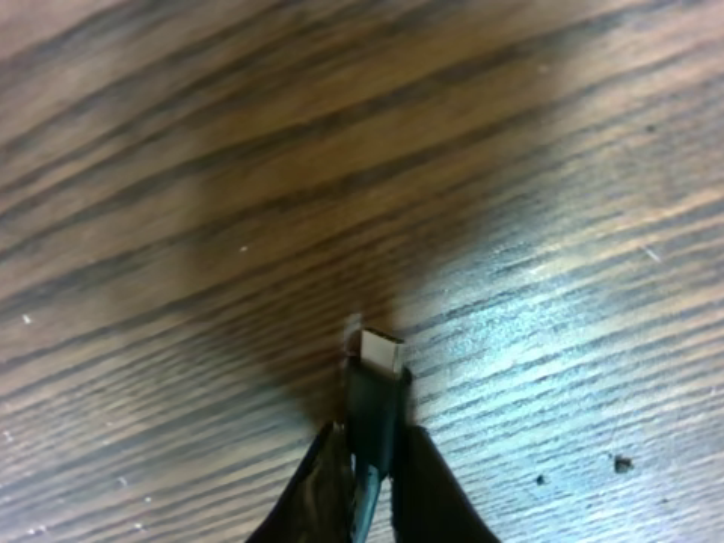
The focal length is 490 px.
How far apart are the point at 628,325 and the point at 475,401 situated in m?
0.032

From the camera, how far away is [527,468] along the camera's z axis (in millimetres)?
103

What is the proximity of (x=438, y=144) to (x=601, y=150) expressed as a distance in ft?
0.084

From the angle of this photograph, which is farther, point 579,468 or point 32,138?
point 579,468

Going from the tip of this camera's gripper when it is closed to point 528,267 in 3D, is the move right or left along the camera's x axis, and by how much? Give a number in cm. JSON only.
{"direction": "right", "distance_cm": 2.4}

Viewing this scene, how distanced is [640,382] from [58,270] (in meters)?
0.108

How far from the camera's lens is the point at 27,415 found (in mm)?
97

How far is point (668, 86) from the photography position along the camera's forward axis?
6.9cm

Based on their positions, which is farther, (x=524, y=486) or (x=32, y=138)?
(x=524, y=486)

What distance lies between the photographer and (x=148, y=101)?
0.071 metres

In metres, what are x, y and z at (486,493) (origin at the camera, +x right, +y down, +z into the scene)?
(0.028, 0.049, 0.107)

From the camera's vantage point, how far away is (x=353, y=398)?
0.093 metres

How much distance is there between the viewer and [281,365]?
92mm

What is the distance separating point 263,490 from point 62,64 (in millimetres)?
87

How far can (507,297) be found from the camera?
0.085 m

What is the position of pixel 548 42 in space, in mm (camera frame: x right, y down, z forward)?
(26, -32, 67)

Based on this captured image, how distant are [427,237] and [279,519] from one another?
46mm

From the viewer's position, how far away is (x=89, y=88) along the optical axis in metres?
0.071

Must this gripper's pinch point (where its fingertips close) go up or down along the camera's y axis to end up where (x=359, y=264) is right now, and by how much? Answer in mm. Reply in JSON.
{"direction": "up", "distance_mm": 35}

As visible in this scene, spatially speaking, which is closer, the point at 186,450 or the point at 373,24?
the point at 373,24

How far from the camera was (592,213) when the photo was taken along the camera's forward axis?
7.8cm

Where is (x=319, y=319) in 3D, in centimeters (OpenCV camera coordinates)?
(-0.7, 0.8, 8.7)

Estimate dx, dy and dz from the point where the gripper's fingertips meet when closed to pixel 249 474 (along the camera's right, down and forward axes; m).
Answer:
(-0.028, 0.008, 0.009)

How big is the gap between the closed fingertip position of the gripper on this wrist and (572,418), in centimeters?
3.8
